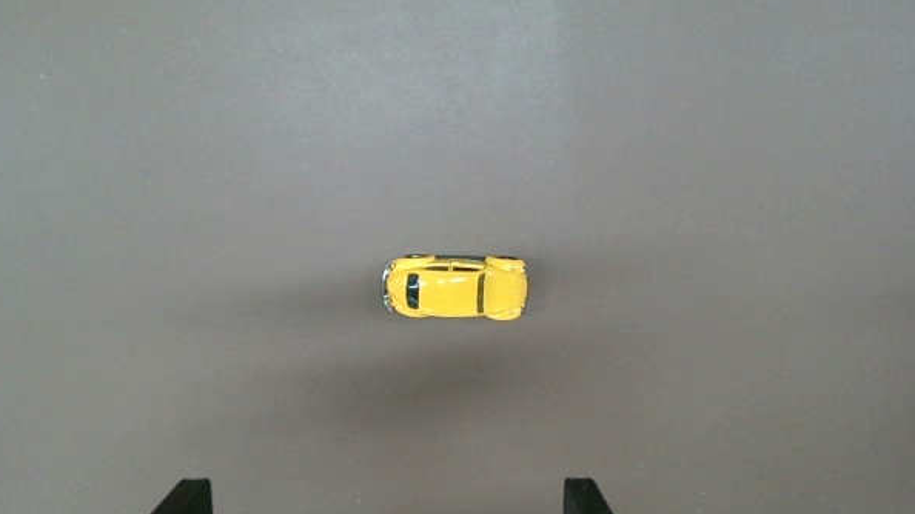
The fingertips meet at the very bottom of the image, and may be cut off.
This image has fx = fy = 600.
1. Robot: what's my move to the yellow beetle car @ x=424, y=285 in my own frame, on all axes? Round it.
right: 1 cm, then up: 2 cm, then forward: 27 cm
